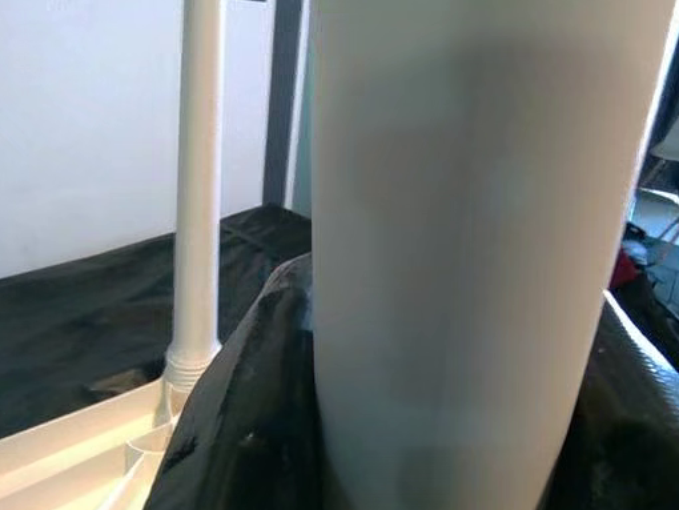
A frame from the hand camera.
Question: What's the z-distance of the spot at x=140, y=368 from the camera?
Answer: 542 millimetres

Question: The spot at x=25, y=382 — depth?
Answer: 511 millimetres

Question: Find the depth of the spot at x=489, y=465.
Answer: 58 millimetres

